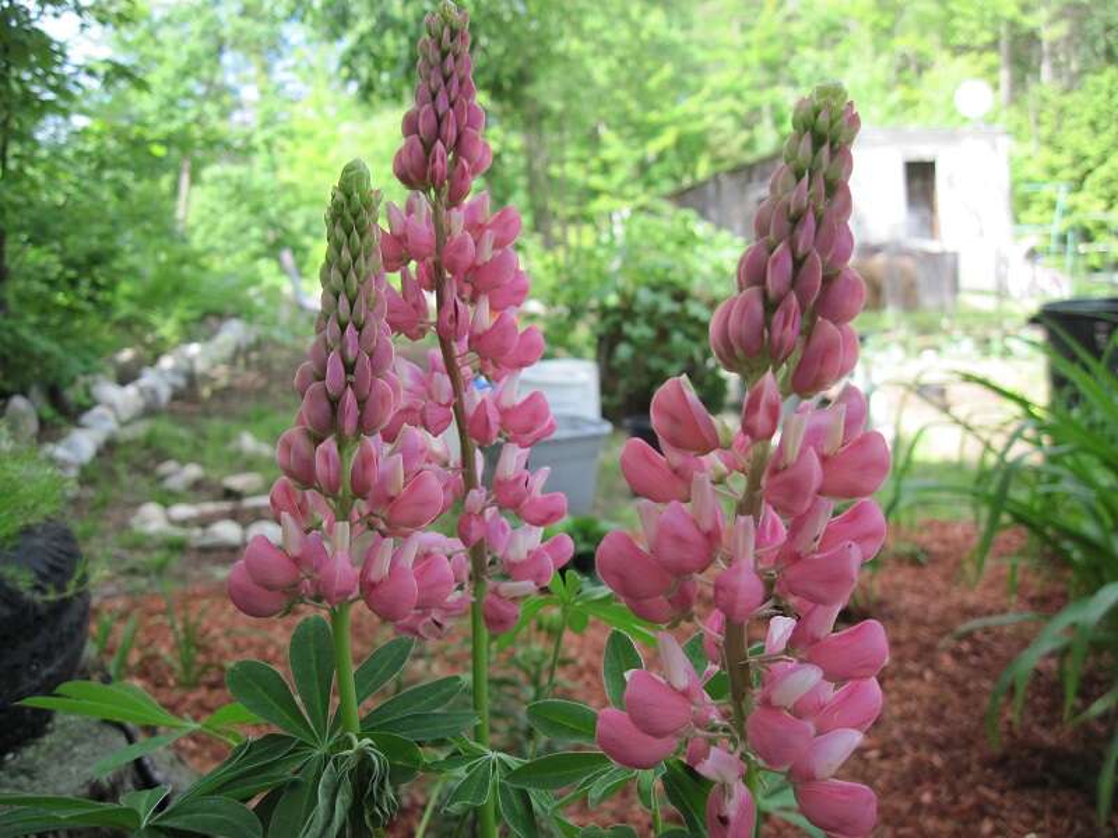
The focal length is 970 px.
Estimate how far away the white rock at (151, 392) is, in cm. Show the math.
Opposite edges: (144, 370), (164, 408)
Actual size ≈ 23.7 cm
Size in the image = √((164 − 144)² + (408 − 370)²) = 43 px
Distance = focal length × actual size ÷ size in the image = 970 × 23.7 ÷ 43 = 534.6 cm
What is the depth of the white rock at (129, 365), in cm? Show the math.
Opposite edges: (128, 347), (128, 382)
Actual size ≈ 20.3 cm
Size in the image = 382 − 347 = 35 px
Distance = focal length × actual size ÷ size in the image = 970 × 20.3 ÷ 35 = 562.6 cm
